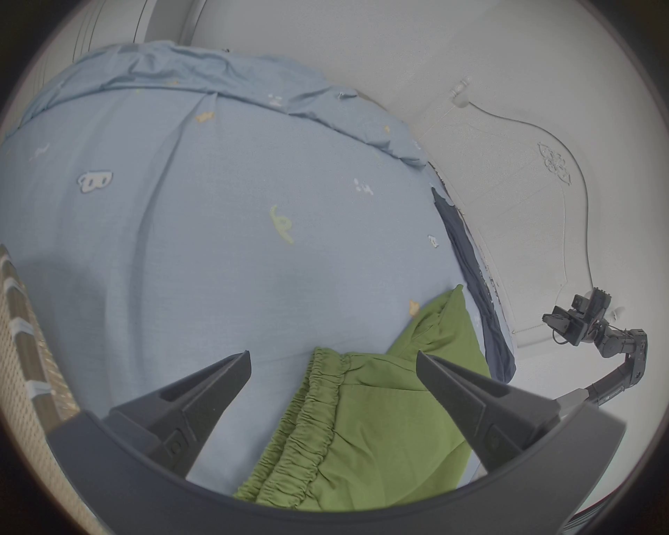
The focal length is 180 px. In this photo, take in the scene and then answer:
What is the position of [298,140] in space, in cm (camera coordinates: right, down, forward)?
(-6.5, -23.2, 28.6)

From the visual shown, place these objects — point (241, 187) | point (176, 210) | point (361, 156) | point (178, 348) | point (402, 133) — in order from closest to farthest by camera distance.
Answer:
1. point (178, 348)
2. point (176, 210)
3. point (241, 187)
4. point (361, 156)
5. point (402, 133)

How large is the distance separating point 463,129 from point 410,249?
0.990m

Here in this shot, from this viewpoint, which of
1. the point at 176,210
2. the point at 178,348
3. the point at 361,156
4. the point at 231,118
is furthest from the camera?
the point at 361,156

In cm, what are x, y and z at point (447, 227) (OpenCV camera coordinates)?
(36.5, -12.8, 51.5)

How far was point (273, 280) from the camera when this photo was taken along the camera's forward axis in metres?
0.162

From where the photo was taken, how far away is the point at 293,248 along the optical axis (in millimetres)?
189

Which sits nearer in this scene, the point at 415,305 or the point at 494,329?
the point at 415,305

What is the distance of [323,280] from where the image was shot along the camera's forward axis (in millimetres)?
193

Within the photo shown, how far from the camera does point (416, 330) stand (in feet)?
0.729

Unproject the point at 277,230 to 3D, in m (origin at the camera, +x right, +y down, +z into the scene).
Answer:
(-0.061, -0.040, 0.187)

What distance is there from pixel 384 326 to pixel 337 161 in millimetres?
307

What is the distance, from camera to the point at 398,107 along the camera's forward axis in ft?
3.607

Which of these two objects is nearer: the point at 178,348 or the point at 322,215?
the point at 178,348

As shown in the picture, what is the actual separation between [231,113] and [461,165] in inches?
41.24

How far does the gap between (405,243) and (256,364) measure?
0.306 meters

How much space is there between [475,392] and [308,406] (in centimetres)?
10.6

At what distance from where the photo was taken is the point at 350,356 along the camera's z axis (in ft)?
0.493

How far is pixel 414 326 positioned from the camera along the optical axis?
226 millimetres

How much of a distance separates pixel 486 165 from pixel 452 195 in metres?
0.243

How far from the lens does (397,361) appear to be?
163mm

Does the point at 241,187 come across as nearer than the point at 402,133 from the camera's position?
Yes

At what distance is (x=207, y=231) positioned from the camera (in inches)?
5.68
